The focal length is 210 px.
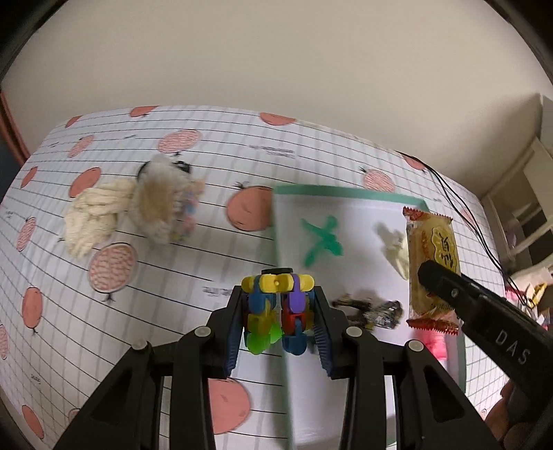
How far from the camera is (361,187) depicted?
0.954 ft

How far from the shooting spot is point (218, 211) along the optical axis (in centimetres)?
23.8

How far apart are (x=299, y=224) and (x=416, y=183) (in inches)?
10.48

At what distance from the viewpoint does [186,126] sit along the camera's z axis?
1.015 feet

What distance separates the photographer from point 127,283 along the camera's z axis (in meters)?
0.182

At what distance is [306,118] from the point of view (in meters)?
0.393

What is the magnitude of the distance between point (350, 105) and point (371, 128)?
7.4cm

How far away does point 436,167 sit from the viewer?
0.412 metres

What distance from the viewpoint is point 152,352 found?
64 millimetres

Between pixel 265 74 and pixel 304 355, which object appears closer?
pixel 304 355

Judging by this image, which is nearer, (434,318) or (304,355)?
(434,318)

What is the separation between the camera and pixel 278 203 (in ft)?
0.806

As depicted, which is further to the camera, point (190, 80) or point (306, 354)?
point (190, 80)

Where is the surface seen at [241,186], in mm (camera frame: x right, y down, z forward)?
(-43, -65, 260)

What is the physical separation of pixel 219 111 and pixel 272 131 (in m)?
0.118

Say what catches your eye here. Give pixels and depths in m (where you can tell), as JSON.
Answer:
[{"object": "dark foil wrapper", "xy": [369, 310], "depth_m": 0.174}, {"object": "colourful plastic link toy", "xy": [276, 312]}, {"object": "fruit-patterned tablecloth", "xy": [69, 294]}]

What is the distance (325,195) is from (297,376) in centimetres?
20.0

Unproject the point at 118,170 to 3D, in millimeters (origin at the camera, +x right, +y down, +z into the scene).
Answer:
(-243, -103, 249)
